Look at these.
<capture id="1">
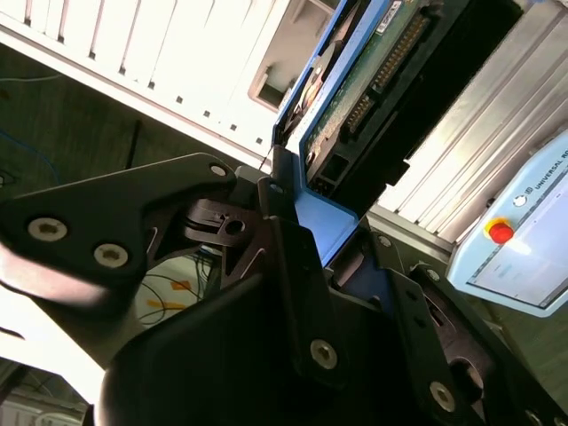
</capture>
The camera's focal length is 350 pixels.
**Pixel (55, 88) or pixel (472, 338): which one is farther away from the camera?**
pixel (55, 88)

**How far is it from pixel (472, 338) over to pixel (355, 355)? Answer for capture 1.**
approx. 4.6 cm

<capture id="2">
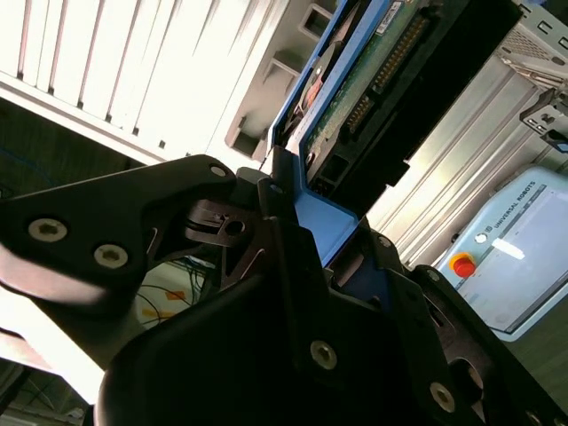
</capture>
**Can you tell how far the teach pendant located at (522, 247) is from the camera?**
approx. 53.2 cm

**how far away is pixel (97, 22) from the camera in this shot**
approx. 42.4 cm

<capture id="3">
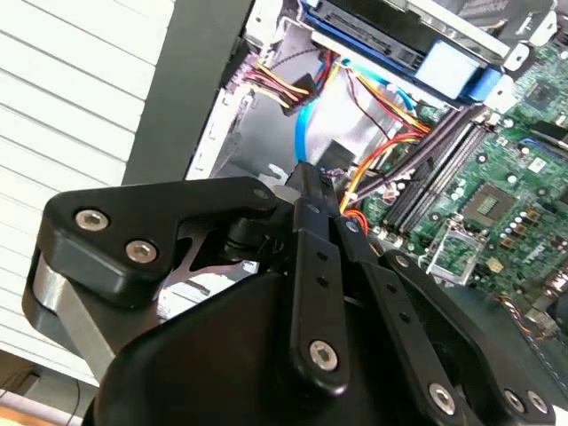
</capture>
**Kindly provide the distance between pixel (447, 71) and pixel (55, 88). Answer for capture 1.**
approx. 151.5 cm

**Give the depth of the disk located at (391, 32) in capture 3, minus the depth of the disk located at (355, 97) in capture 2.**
6.8 cm

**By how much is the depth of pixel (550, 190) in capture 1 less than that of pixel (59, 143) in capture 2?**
90.3 cm

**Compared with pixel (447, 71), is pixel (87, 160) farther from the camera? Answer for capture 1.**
yes

